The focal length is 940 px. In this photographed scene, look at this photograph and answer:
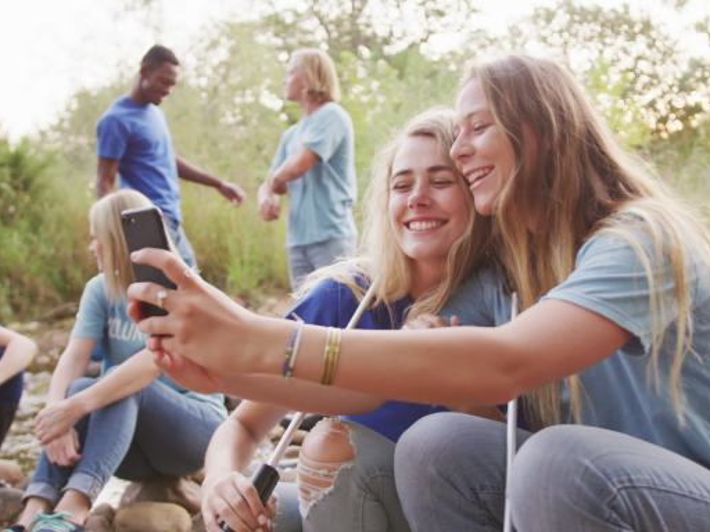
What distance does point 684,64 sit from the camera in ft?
51.0

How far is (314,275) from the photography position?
2.40 m

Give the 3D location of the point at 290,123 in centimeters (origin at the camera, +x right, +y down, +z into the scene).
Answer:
(-86, -189, 1257)

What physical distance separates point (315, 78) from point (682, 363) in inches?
132

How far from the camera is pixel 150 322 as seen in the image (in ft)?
4.66

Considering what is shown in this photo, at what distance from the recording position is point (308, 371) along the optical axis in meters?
1.38

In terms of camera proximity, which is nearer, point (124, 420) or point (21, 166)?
point (124, 420)

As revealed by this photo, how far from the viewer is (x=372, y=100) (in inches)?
403

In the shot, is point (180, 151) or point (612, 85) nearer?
point (612, 85)

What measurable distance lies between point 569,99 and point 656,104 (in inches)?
567

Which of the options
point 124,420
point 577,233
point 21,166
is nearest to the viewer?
point 577,233

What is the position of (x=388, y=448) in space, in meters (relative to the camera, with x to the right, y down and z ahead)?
(0.07, 0.39, 2.02)

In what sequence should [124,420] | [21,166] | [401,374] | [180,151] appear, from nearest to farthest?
[401,374] < [124,420] < [21,166] < [180,151]

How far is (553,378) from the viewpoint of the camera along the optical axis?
1437mm

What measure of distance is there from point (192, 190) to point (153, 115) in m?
3.81

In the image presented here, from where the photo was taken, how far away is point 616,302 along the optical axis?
4.74 feet

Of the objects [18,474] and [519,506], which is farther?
[18,474]

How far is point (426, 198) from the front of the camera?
7.17 ft

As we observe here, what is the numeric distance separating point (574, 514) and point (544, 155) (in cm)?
67

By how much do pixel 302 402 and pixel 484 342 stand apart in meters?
0.68

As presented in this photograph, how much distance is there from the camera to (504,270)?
212 cm

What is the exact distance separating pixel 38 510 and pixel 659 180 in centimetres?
204

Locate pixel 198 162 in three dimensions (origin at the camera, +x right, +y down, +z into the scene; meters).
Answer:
(-1.78, -1.18, 10.82)
